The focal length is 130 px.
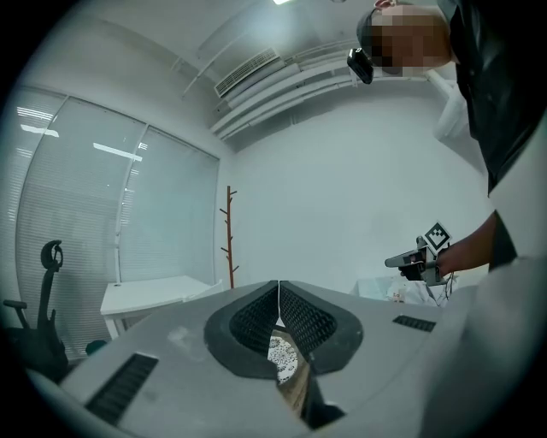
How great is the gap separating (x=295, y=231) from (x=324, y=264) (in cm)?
44.1

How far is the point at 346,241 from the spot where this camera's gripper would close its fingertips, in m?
1.161

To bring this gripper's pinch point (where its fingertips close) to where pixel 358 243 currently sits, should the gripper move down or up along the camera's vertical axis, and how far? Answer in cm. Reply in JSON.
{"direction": "down", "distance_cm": 16.8}

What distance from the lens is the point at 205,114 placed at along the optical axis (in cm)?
146.1

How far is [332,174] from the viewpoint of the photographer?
120.2 centimetres

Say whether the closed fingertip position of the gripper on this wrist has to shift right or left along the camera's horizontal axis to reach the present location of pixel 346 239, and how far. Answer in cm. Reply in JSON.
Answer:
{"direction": "right", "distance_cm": 63.9}

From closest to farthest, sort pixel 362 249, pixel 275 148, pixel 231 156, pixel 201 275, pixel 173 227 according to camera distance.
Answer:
1. pixel 362 249
2. pixel 173 227
3. pixel 201 275
4. pixel 275 148
5. pixel 231 156

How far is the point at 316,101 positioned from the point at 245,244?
2.189m

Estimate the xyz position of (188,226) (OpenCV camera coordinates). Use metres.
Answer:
(-0.980, 0.091, 1.304)

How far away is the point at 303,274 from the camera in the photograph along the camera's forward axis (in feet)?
4.024

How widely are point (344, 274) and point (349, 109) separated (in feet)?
6.056

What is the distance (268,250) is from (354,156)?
4.448 ft

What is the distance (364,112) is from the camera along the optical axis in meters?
1.054

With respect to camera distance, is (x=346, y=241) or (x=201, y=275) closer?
(x=346, y=241)

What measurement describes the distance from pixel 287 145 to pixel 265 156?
34.1 centimetres

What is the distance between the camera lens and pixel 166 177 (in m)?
1.095

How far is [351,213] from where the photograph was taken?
1074 millimetres

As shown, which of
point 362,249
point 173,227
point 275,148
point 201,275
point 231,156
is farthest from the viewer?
point 231,156

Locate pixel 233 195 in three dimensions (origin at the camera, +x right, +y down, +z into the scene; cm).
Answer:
(-61.8, -34.3, 187.2)

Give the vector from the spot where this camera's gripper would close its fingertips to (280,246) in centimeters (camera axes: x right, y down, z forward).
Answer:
(5.6, 26.1, 128.4)

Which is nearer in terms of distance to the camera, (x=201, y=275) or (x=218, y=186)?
(x=201, y=275)

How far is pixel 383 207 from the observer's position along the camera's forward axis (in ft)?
3.061

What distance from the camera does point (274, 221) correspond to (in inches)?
57.83

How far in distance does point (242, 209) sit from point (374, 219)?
1.540m

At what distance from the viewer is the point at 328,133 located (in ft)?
4.121

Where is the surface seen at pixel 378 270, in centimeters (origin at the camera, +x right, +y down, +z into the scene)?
(88.5, 45.1, 88.8)

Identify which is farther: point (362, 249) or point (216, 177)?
point (216, 177)
